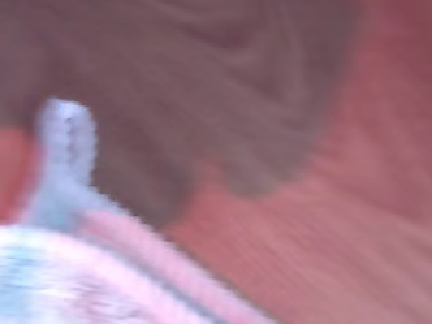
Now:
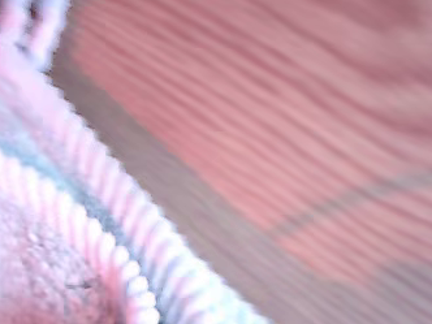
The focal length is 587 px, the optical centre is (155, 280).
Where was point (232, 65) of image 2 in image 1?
[355, 282]
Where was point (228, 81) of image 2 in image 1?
[349, 292]
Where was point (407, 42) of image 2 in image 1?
out of view
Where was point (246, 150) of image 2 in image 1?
out of view
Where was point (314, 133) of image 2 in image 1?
out of view
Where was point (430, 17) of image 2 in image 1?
out of view
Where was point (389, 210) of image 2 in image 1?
out of view
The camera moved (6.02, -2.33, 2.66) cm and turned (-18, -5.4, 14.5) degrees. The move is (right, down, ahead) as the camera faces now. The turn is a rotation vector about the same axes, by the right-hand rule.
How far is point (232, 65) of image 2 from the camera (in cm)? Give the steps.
Same point in image 1: (355, 282)
Lens distortion: small
Corrected for the turn = (355, 282) rotated by (18, 5.4, -14.5) degrees = (403, 25)
Disparity in x = 403 - 232 = 171 px
Pixels from centre = 403 - 155 = 248 px
Depth = (focal length * move right - pixels from centre * move ahead) / disparity = (587 * 6.02 - 248 * 2.66) / 171 = (3533.74 - 659.68) / 171 = 2874.06 / 171 = 16.8 cm
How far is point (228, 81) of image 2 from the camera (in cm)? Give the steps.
Same point in image 1: (349, 292)
Lens distortion: small
Corrected for the turn = (349, 292) rotated by (18, 5.4, -14.5) degrees = (398, 38)
Disparity in x = 398 - 228 = 170 px
Pixels from centre = 398 - 155 = 243 px
Depth = (focal length * move right - pixels from centre * move ahead) / disparity = (587 * 6.02 - 243 * 2.66) / 170 = (3533.74 - 646.38) / 170 = 2887.36 / 170 = 17.0 cm
